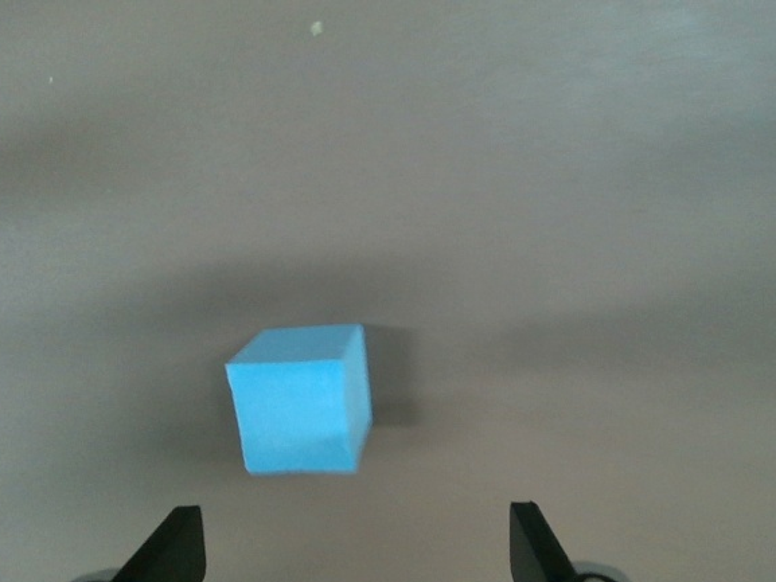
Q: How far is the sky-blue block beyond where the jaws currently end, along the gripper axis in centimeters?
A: 8.3cm
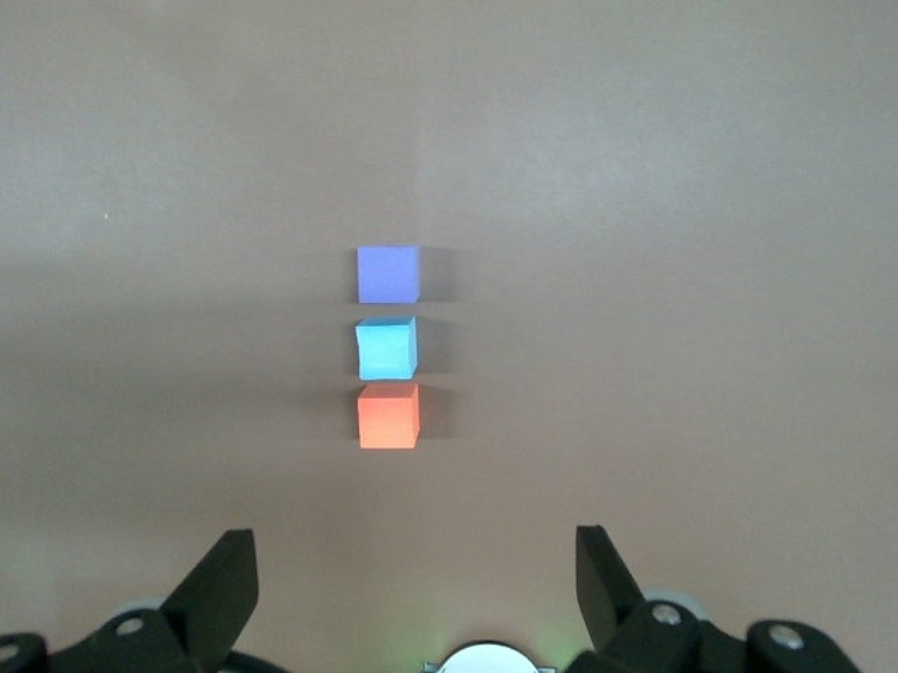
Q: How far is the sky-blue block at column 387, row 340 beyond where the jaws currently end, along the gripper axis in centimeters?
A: 42.9cm
